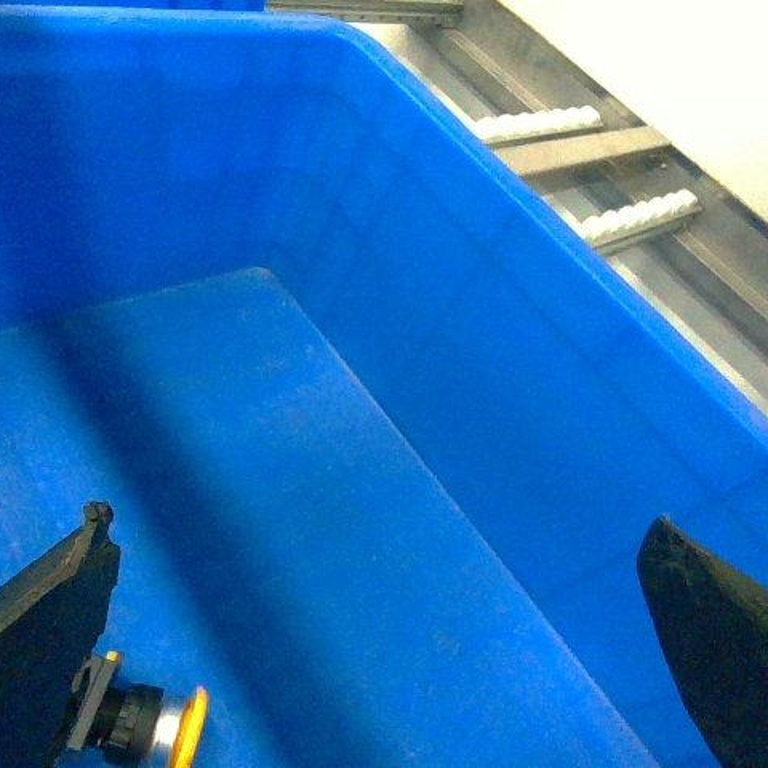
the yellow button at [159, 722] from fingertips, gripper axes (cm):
6.8 to the left, 14.6 down, 6.1 forward
